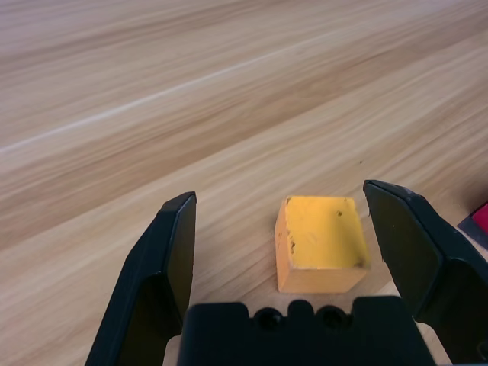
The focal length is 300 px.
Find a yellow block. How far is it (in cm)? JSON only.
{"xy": [322, 255], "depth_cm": 13.6}
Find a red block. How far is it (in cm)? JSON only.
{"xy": [480, 216], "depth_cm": 19.0}
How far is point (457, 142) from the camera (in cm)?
23.4
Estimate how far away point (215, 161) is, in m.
0.22
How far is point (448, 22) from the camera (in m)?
0.35
